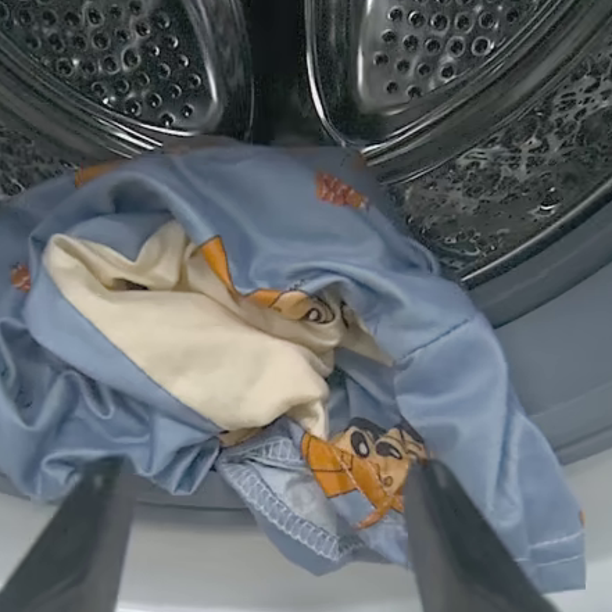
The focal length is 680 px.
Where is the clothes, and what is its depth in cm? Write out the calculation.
Location: (242, 333)
Edge pixels: (249, 507), (279, 149)
Size in the image = √((279 − 249)² + (507 − 149)²) = 359 px
Physical size ≈ 11.0 cm
Depth = focal length × physical size / size in the image = 680 × 11.0 / 359 = 20.8 cm
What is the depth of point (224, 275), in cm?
19.1
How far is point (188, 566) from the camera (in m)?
0.262
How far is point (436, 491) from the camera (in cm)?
9.2
